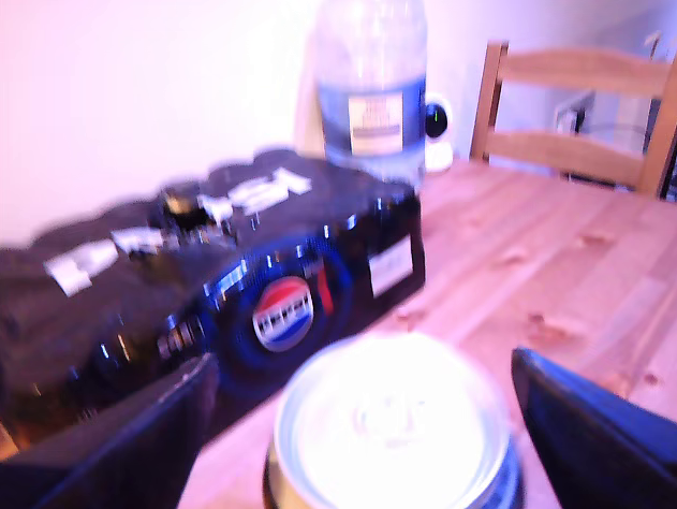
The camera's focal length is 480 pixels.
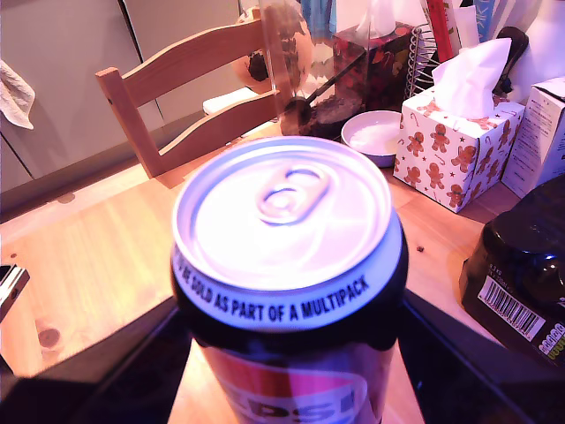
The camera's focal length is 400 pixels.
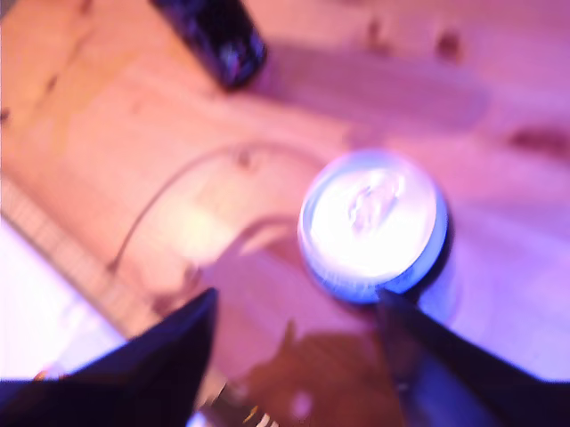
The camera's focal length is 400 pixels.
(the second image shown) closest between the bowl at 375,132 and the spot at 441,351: spot at 441,351
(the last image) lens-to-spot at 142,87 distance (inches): 18
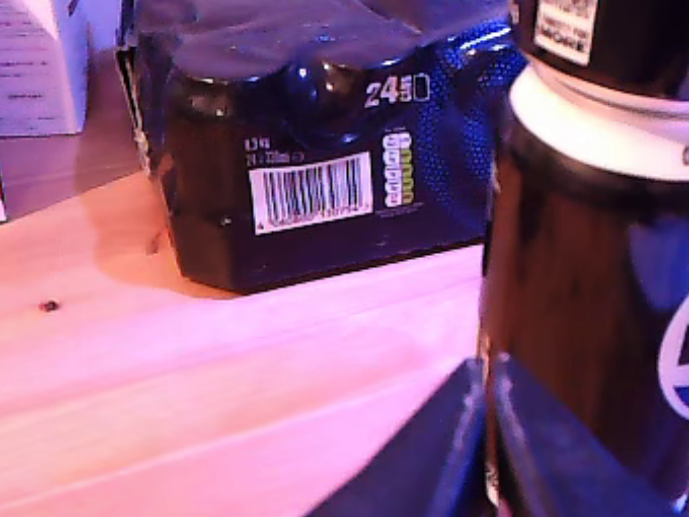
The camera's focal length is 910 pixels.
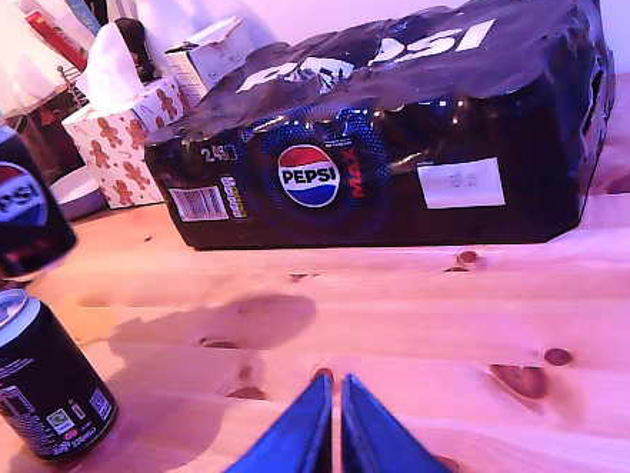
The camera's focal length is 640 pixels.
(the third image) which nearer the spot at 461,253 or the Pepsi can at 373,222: Pepsi can at 373,222
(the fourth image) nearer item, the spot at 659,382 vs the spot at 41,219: spot at 659,382
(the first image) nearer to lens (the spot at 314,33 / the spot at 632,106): spot at 314,33
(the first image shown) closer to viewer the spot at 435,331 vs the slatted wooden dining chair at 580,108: spot at 435,331
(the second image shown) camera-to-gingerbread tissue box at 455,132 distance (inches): 19
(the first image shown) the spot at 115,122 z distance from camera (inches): 21
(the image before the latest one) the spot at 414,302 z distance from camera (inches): 19
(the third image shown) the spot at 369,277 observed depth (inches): 6
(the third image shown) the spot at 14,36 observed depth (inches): 25
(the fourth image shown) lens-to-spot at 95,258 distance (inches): 20
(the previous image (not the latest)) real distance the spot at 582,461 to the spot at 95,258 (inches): 17
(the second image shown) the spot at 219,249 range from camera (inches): 3
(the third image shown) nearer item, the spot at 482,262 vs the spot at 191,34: spot at 482,262
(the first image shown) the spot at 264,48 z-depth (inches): 25
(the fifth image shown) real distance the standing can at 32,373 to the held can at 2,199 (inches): 5
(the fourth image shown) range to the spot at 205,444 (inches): 16
